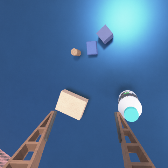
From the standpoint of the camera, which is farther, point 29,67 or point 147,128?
point 29,67

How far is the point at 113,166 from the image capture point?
442mm

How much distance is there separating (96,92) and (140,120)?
0.162 metres

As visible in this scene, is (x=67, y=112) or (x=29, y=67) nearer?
(x=67, y=112)

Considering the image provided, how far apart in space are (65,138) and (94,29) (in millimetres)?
378

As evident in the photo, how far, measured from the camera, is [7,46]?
48.0cm

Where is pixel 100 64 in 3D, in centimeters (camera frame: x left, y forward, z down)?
(-5.1, 40.4, -5.9)

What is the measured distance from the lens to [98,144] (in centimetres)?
44.5

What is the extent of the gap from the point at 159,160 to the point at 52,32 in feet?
1.736

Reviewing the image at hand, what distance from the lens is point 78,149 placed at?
18.44 inches

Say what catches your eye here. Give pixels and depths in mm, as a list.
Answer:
- bottle (129, 105): 287 mm
- cylinder (75, 52): 381 mm
- block (91, 47): 379 mm
- box (71, 104): 415 mm

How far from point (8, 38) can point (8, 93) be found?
0.195 meters

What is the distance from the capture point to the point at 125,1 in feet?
1.178

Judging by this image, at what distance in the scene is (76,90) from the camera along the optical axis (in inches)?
17.20

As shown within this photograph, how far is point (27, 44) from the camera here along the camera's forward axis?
459 millimetres

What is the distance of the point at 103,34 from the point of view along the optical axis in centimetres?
34.6

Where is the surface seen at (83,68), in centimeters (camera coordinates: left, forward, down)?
(0.0, 42.0, -4.8)
